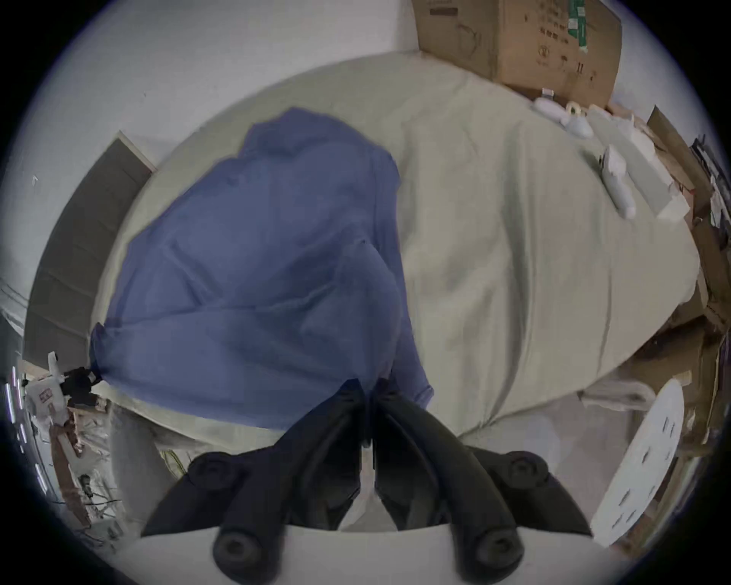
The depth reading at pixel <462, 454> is 49 mm.
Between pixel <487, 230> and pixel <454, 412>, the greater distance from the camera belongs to pixel <487, 230>.
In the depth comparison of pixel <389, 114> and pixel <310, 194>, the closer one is pixel <310, 194>.
